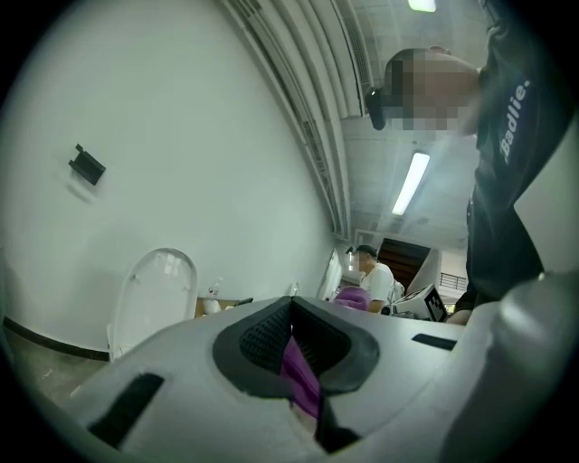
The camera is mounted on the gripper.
Query: quick check: the surface at <318, 170> or the surface at <266, 215> closer to cam?
(A) the surface at <266, 215>
(B) the surface at <318, 170>
Result: A
Query: Report the depth value at the surface at <199, 163>.
(A) 136 centimeters
(B) 69 centimeters
(C) 518 centimeters
(D) 265 centimeters
Result: B
Query: In terms of distance from the camera, does the surface at <293, 237> exceed the surface at <269, 127>?
(A) No
(B) Yes
Result: B
Query: how far away is the surface at <385, 197> from the camera in this shot
(A) 96 centimeters
(B) 209 centimeters
(C) 44 centimeters
Result: B
